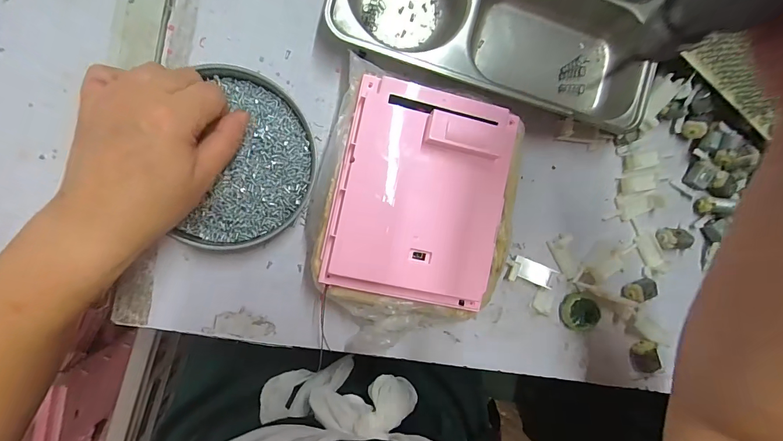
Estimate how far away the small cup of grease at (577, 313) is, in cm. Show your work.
Edge pixels: (558, 311), (601, 311)
True size ≈ 4.0 cm
Apparent size = 601 - 558 = 43 px
Focal length ≈ 380 px
Depth = focal length * true size / apparent size = 380 * 4.0 / 43 = 35.3 cm
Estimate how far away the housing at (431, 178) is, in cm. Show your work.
Edge pixels: (440, 90), (397, 298)
True size ≈ 15.8 cm
Apparent size = sqrt((440 - 397)^2 + (298 - 90)^2) = 212 px
Depth = focal length * true size / apparent size = 380 * 15.8 / 212 = 28.3 cm
